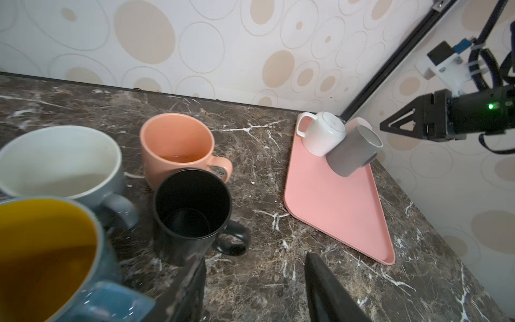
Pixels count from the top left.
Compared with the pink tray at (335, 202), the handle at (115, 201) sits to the left in the photo.
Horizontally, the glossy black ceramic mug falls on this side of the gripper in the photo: left
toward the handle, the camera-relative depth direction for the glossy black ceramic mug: closer
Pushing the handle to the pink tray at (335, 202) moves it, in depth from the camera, farther
